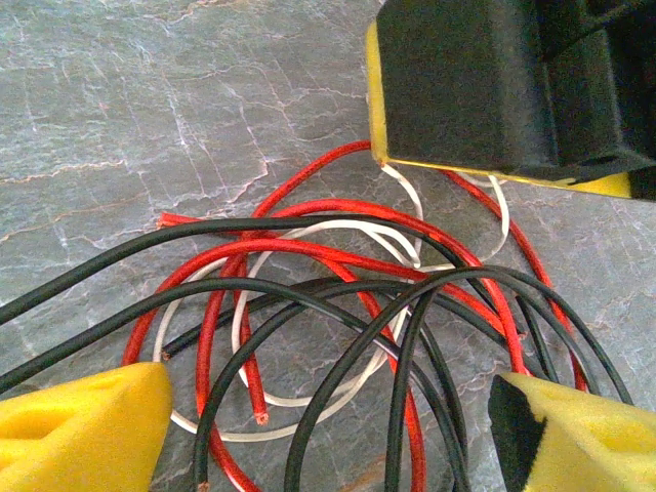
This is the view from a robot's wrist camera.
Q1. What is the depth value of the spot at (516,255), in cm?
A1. Approx. 15.8 cm.

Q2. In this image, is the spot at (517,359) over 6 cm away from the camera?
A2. Yes.

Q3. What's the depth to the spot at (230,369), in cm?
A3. Approx. 9.7 cm.

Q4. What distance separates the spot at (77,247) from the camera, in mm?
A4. Approx. 101 mm.

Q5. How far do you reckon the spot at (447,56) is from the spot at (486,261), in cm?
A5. Approx. 9.0 cm.

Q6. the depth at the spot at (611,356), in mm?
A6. Approx. 160 mm.

